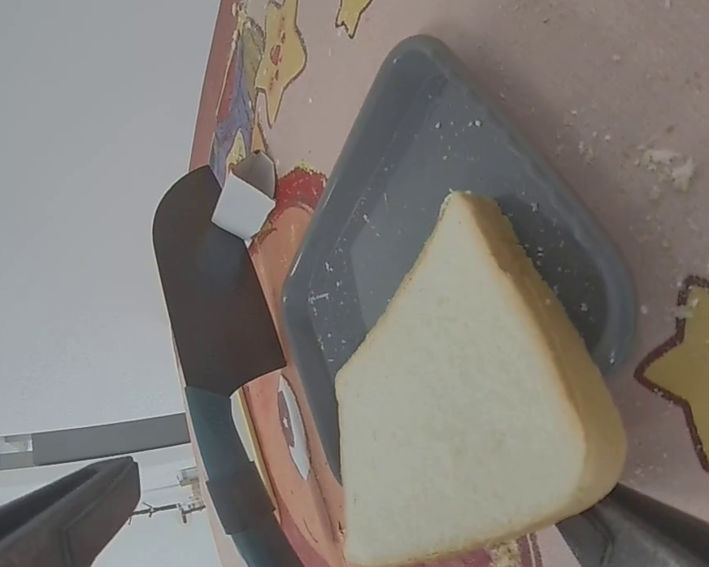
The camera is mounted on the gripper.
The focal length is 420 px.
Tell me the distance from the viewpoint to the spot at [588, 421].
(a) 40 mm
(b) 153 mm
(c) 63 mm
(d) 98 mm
(c)
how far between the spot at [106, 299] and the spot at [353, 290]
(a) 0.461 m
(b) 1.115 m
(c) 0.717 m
(c)
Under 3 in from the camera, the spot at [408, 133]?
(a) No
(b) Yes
(a)
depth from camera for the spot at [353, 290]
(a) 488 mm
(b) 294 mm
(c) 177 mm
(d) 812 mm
(c)
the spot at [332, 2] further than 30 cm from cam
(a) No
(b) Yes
(a)
